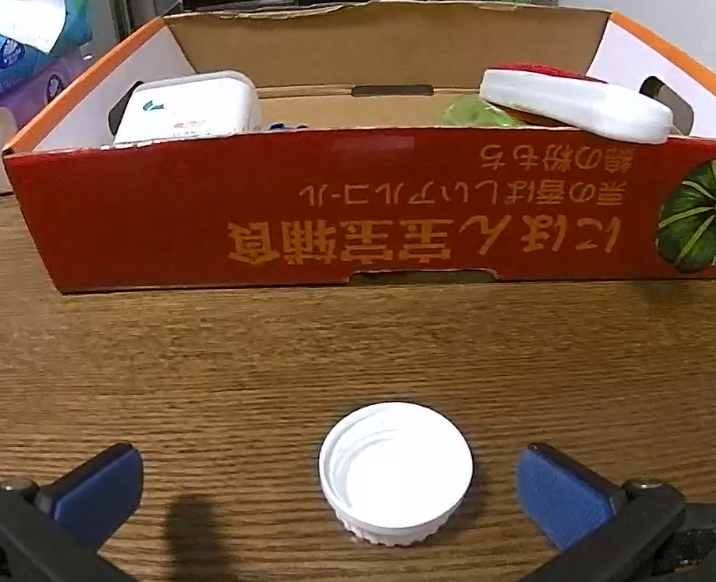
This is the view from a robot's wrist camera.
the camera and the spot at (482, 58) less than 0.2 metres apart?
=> no
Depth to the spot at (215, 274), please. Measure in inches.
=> about 9.1 inches
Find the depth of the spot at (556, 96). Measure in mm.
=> about 207 millimetres
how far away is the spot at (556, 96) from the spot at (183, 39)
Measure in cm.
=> about 28.2 centimetres
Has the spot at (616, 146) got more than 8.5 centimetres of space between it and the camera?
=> yes
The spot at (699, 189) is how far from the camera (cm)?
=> about 20.3 centimetres
